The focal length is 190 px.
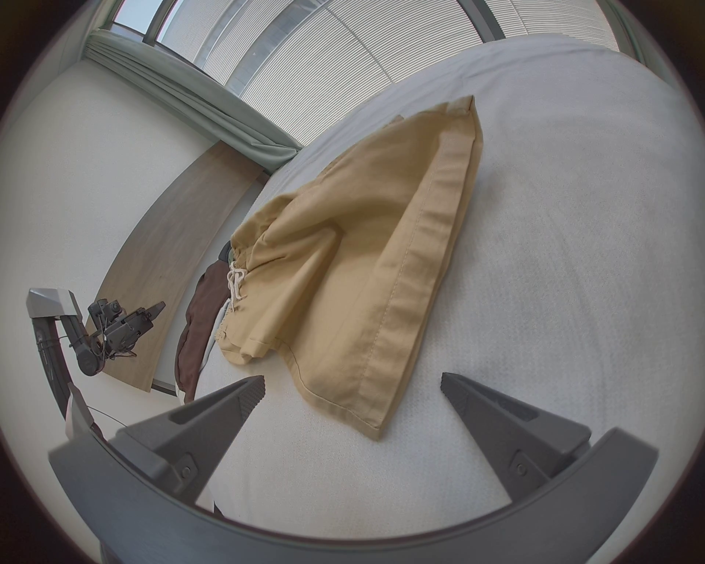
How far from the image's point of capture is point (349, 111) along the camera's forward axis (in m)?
0.896

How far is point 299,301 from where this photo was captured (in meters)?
0.177

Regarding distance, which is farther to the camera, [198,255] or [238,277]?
[198,255]

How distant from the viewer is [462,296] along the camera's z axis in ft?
0.307

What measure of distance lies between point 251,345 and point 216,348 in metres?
0.286

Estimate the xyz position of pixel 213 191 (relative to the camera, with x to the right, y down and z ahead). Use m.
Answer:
(-0.826, -0.549, 0.914)

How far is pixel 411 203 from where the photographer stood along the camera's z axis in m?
0.111

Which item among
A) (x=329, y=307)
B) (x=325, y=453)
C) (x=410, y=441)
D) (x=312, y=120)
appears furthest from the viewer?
(x=312, y=120)

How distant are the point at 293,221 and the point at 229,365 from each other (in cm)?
24.3

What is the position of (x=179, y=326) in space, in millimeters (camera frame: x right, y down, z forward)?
(-808, 204, 693)

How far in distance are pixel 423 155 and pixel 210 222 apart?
1.168 metres

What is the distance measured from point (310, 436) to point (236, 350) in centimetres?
19.1

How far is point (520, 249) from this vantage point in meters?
0.080

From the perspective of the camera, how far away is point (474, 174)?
0.319 ft

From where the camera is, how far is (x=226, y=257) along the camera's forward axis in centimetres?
49.4

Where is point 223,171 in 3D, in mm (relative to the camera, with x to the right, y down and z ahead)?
(-822, -716, 966)

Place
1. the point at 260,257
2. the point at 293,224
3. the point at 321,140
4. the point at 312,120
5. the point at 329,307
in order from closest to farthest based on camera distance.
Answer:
the point at 329,307, the point at 293,224, the point at 260,257, the point at 321,140, the point at 312,120

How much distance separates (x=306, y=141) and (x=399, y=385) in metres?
1.438

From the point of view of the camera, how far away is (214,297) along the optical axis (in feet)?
1.366

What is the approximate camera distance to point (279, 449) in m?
0.121

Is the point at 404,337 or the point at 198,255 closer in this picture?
the point at 404,337

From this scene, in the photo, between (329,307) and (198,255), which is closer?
(329,307)

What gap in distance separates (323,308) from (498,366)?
133 mm
